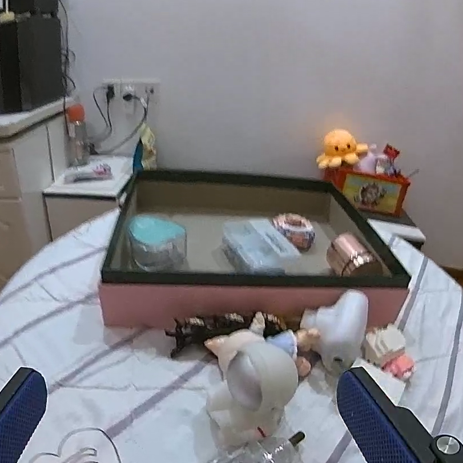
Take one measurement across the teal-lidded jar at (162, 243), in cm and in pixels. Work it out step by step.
True size: about 5.7 cm
Opposite edges: (129, 243), (186, 243)
Size in the image = 186 - 129 = 57 px
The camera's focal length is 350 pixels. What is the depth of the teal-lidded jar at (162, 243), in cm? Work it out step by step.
Distance = focal length * true size / size in the image = 350 * 5.7 / 57 = 35.0 cm
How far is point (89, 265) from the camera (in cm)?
37.1
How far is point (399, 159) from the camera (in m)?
1.333
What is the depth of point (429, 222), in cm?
146.9
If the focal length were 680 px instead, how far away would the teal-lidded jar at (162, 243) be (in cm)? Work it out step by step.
Distance = focal length * true size / size in the image = 680 * 5.7 / 57 = 68.0 cm
